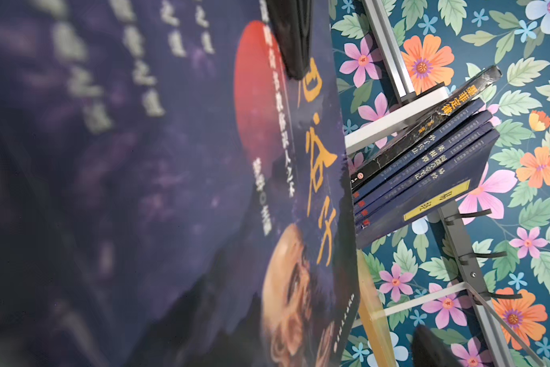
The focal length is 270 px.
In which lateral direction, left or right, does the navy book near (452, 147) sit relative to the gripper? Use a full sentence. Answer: The lateral correction needed for the navy book near (452, 147) is to the right.
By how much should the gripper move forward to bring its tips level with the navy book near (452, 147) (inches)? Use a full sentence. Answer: The remaining forward travel before the fingers are even with the navy book near (452, 147) is 7.7 inches.
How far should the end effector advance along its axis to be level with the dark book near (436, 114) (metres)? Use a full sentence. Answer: Moving straight along its axis, the tool tip reaches the level of the dark book near (436, 114) after 0.214 metres.
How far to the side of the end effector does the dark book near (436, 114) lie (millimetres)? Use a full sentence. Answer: The arm's lateral step to align the jaws with the dark book near (436, 114) is 134 millimetres to the right.
